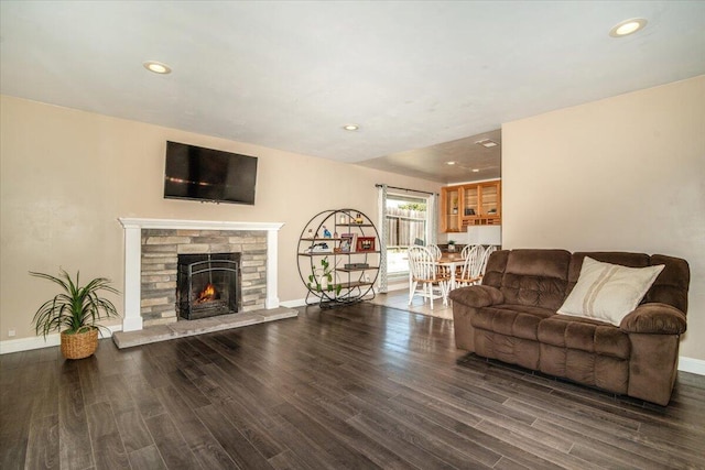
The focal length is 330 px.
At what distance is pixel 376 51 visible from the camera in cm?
237

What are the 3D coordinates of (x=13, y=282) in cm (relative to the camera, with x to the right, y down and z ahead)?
(-330, 46, 321)

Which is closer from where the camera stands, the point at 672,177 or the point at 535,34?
the point at 535,34

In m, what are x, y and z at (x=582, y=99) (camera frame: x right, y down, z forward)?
(2.23, -1.32, 3.21)

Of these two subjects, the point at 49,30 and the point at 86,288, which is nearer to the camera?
the point at 49,30

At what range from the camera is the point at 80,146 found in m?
3.56

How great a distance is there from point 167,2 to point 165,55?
0.66m

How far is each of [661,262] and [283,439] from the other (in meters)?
3.12

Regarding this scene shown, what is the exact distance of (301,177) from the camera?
5484mm

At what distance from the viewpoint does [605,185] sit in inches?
128

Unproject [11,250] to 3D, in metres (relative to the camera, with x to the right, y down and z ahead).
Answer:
(-3.30, 0.15, 3.20)

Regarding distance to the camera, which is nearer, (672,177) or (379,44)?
(379,44)

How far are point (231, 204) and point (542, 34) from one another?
13.0 feet

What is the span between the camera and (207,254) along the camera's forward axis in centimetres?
444

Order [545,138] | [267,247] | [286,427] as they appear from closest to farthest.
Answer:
[286,427]
[545,138]
[267,247]

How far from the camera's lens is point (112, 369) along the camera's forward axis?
2.83 metres

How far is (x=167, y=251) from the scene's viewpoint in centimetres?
405

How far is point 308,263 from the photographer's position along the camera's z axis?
18.4ft

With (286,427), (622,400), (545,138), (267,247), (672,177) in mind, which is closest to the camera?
(286,427)

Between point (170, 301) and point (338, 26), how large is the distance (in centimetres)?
360

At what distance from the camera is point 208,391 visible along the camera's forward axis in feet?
7.95

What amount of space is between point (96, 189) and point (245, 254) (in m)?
1.85

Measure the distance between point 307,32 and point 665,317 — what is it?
296cm
